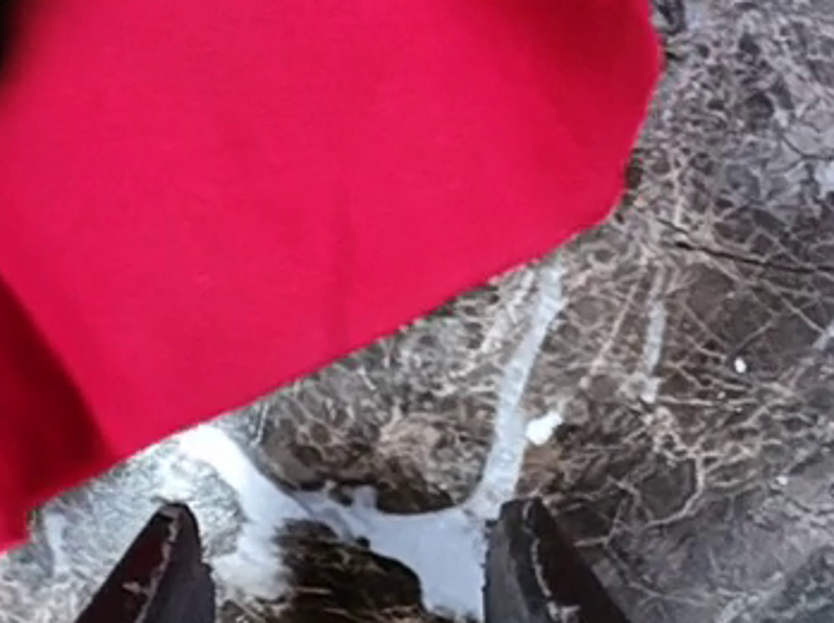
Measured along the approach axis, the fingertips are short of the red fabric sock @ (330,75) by 45 millimetres.
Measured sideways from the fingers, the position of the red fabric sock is 4 millimetres to the left.
